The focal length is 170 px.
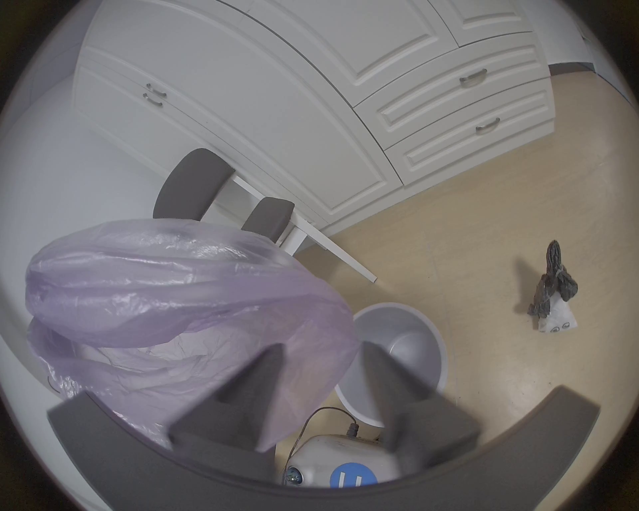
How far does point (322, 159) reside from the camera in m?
0.586

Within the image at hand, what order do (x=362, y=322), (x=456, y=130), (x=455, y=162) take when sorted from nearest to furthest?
(x=362, y=322), (x=456, y=130), (x=455, y=162)

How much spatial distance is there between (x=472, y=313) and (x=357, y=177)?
23.52 inches

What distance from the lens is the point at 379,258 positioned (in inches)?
26.27

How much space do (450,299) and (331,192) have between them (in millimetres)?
590

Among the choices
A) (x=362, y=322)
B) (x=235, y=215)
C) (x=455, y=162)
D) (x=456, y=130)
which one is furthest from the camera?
(x=235, y=215)

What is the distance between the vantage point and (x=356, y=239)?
81.1cm

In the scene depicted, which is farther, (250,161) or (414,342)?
(250,161)

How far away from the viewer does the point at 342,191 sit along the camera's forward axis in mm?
698

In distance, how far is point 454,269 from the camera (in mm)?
442

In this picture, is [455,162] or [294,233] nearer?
[294,233]

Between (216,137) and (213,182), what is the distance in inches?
6.90

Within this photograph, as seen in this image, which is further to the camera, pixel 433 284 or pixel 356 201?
pixel 356 201

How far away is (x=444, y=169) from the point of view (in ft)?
1.799

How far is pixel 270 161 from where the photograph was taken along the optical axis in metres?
0.600

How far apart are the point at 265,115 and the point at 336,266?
0.679m

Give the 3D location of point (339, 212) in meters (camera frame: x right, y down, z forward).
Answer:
(0.097, -0.204, 0.802)

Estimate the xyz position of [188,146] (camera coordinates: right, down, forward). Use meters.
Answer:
(-0.533, -0.444, 0.523)

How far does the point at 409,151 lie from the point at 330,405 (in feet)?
3.092

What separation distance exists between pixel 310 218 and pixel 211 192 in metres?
0.465

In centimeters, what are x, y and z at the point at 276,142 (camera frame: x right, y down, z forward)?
(-15.4, -40.0, 53.6)

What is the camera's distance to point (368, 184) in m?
0.656

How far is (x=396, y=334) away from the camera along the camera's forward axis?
1.412 ft
